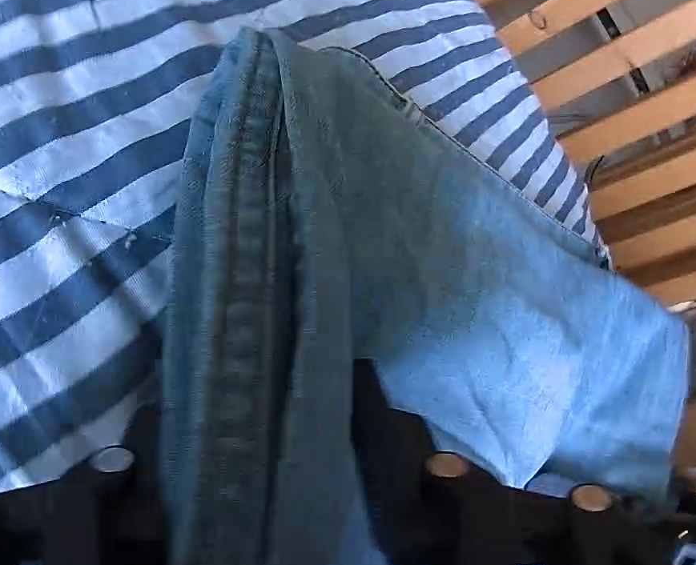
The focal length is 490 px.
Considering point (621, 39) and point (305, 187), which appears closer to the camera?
point (305, 187)

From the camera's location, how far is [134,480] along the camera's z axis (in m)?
0.073

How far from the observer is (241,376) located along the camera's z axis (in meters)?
0.089

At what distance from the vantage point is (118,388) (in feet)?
0.348

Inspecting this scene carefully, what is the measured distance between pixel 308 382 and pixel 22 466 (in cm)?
6.7

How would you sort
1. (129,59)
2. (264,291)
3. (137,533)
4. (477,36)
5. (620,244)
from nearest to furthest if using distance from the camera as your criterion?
(137,533) → (264,291) → (129,59) → (477,36) → (620,244)

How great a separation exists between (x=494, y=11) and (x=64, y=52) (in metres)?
0.351

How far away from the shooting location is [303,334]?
0.321 feet

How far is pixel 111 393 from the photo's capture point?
0.343ft

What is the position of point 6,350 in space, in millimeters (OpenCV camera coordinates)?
(-75, 17, 89)

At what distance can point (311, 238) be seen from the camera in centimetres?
10.7

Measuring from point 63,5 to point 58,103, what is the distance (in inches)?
1.46

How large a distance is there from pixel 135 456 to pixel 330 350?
4.4 centimetres

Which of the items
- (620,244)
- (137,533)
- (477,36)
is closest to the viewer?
(137,533)

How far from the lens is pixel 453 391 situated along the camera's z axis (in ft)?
0.530

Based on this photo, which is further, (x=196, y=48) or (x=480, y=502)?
(x=196, y=48)

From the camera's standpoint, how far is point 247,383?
0.293 ft

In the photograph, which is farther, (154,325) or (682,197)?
(682,197)

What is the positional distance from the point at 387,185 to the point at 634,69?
0.318 meters

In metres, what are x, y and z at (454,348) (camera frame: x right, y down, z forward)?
(0.035, 0.022, 0.158)

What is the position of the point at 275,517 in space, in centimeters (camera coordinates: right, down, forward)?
(-1.2, 4.3, 8.1)

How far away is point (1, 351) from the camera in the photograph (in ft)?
0.290

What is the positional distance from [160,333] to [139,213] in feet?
0.104
